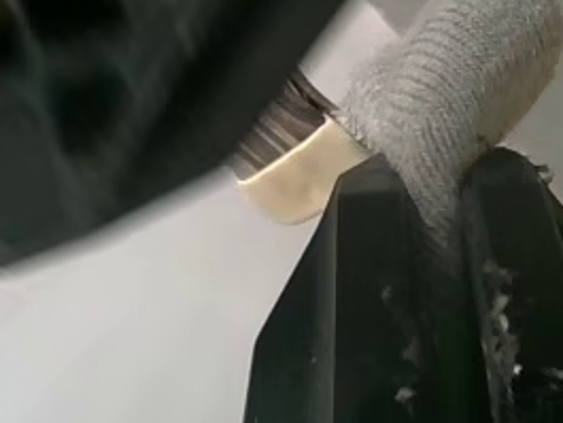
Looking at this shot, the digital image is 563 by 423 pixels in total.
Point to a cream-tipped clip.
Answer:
[296,179]

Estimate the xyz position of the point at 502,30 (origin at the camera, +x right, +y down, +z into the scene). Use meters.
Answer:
(0.027, -0.022, 0.099)

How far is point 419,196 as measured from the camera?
0.092 metres

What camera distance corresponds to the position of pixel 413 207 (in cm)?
9.0

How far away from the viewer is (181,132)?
76mm

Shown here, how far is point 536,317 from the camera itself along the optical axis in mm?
69

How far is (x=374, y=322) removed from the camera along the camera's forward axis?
0.073 m

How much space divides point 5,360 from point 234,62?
2.553 feet

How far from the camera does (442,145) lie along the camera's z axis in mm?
94

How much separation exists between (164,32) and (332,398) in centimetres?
3.2

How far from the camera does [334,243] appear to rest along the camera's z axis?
0.084m

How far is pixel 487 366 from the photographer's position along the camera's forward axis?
0.227 ft

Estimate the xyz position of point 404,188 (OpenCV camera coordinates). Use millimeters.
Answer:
(14, -3, 92)

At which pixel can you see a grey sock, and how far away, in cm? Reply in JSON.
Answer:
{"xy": [466, 58], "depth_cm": 9.8}
